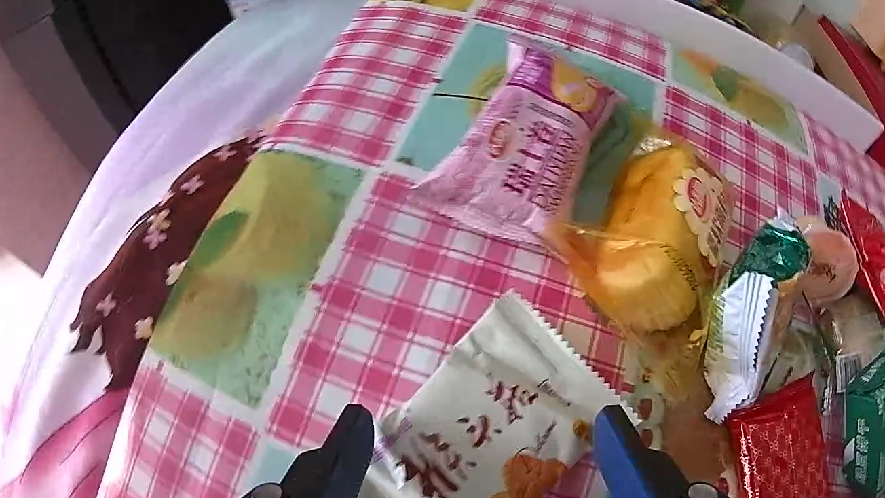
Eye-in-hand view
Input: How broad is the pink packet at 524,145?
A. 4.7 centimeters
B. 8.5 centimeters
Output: A
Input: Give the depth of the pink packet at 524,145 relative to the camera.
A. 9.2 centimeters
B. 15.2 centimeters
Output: B
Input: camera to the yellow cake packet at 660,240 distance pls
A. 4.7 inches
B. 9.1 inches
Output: A
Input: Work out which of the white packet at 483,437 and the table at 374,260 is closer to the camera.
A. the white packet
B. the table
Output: A
